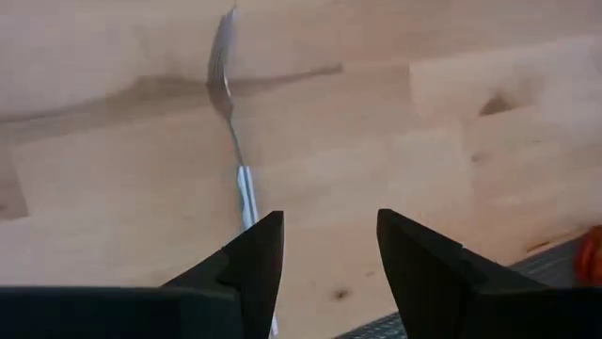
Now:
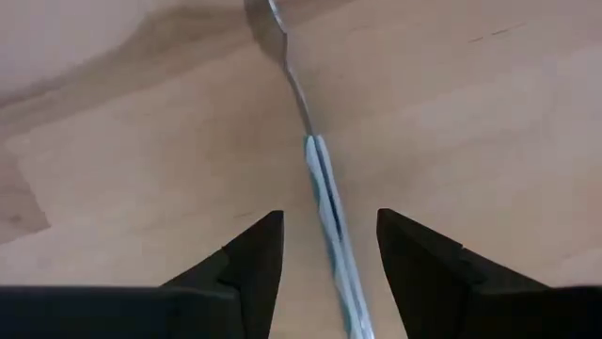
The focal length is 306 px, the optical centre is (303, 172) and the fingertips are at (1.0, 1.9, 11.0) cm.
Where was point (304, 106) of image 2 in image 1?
[238, 146]
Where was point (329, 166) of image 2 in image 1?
[252, 188]
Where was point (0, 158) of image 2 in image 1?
[0, 159]
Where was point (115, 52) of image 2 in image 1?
[106, 97]
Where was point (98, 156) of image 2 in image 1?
[80, 166]
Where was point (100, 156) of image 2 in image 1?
[82, 166]
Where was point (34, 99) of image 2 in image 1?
[33, 121]
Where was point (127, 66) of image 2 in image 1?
[114, 107]
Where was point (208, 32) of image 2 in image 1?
[179, 94]
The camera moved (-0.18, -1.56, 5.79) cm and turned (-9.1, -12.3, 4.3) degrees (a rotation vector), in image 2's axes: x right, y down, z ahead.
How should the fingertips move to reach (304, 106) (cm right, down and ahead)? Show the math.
Same point in image 1: (238, 146)
Lens distortion: small
Corrected for the turn = (238, 146) rotated by (9.1, 12.3, -4.3) degrees = (300, 100)
Parallax in y = 100 - 106 = -6 px, too small to triangulate
Depth by eye ≈ 11.1 cm
Right of the camera = (x - centre x) · depth / focal length = (304 - 303) · 11.1 / 306 = 0.0 cm
Down from the camera = (y - centre y) · depth / focal length = (106 - 172) · 11.1 / 306 = -2.4 cm
From the fingertips = (right, down, depth) - fingertips = (0.0, -2.4, 11.1) - (1.0, 1.9, 11.0) = (-1.0, -4.3, 0.1) cm
If I closed now, would that point be between the fingertips? no
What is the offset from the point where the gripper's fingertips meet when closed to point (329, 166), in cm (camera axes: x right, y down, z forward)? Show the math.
Same point in image 1: (252, 188)
Lens distortion: small
Corrected for the turn = (252, 188) rotated by (9.1, 12.3, -4.3) degrees = (318, 141)
Parallax in y = 141 - 166 = -25 px
Pixels from centre = 141 - 172 = -31 px
Depth = (focal length · move down - pixels from centre · move ahead) / parallax = (306 · (-1.56) - (-31) · 5.79) / (-25) = (-477.36 - (-179.49)) / (-25) = -297.87 / (-25) = 11.9 cm
Right of the camera = (x - centre x) · depth / focal length = (329 - 303) · 11.9 / 306 = 1.0 cm
Down from the camera = (y - centre y) · depth / focal length = (166 - 172) · 11.9 / 306 = -0.2 cm
From the fingertips = (right, down, depth) - fingertips = (1.0, -0.2, 11.9) - (1.0, 1.9, 11.0) = (0.0, -2.1, 0.9) cm
If I closed now, would that point be between the fingertips? no
